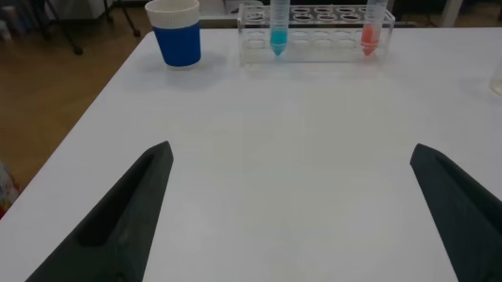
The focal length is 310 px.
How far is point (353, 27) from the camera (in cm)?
56.3
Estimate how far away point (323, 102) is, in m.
0.415
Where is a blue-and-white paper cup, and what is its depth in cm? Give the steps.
Location: (173, 24)
Opposite edges: (154, 32), (198, 31)
Size in pixels = √((198 - 154)² + (32 - 31)²) = 44 px
True size ≈ 6.4 cm
Distance = focal length · true size / size in pixels = 310 · 6.4 / 44 = 45.1 cm
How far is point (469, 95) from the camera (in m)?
0.431
